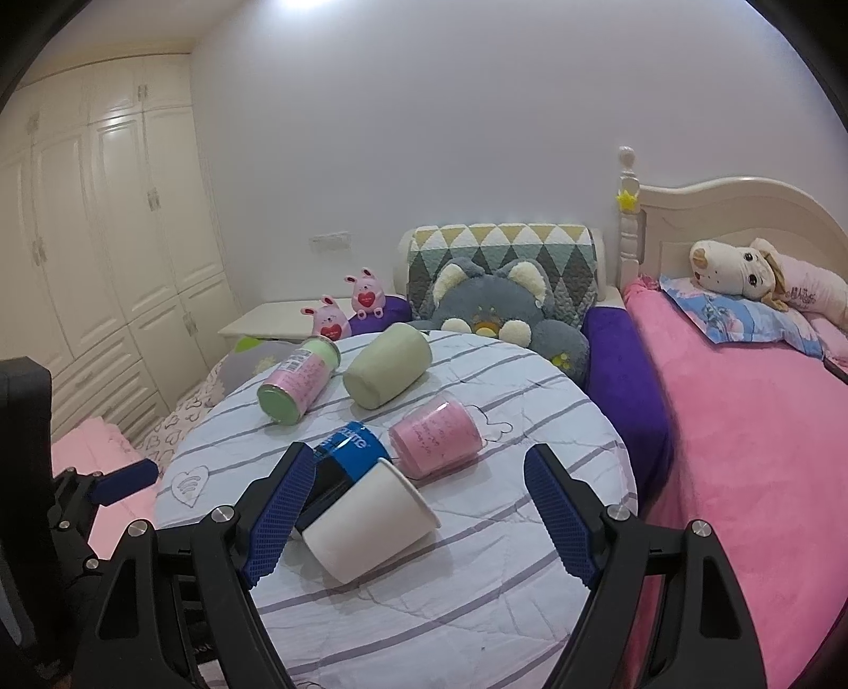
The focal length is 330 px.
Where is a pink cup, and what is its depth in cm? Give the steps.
Position in the image: (437, 436)
Edge pixels: (414, 410), (449, 465)
Size in pixels = sqrt((449 - 414)**2 + (465 - 410)**2) = 65 px
Actual size ~ 5.8 cm
Distance from the camera = focal length * actual size / size in pixels = 330 * 5.8 / 65 = 29.4 cm
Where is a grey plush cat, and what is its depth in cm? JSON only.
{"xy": [508, 305], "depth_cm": 88.7}
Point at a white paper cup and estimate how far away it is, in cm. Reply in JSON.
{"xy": [381, 515], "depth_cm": 20.0}
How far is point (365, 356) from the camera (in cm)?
38.9
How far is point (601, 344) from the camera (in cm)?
70.3
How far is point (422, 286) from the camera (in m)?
1.10
